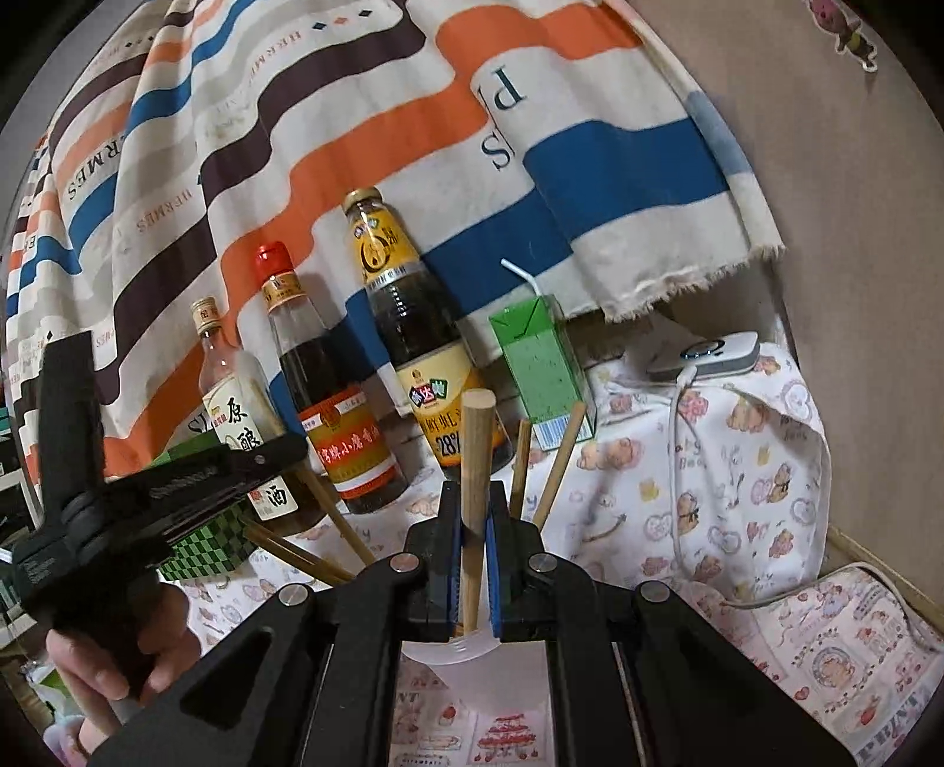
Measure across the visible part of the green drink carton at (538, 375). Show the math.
True size ≈ 4.5 cm
Endpoints: (517, 384), (577, 361)
Size in pixels = √((577 − 517)² + (384 − 361)²) = 64 px
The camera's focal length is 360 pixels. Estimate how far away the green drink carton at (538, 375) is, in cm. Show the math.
Depth = focal length × true size ÷ size in pixels = 360 × 4.5 ÷ 64 = 25.3 cm
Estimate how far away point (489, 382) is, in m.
0.354
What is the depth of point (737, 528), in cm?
21.3
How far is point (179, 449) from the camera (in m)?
0.258
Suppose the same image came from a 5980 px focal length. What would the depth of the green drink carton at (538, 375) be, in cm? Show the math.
Depth = focal length × true size ÷ size in pixels = 5980 × 4.5 ÷ 64 = 420.5 cm
